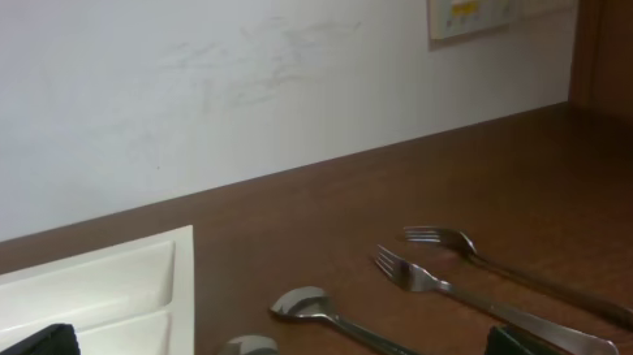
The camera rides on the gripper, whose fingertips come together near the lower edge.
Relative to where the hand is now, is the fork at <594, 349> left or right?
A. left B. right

B

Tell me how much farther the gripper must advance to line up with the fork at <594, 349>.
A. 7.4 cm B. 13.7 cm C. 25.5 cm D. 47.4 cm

B

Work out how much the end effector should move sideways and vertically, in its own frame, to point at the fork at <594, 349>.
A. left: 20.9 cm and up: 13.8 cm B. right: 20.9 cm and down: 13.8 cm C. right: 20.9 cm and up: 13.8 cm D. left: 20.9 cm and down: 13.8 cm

B

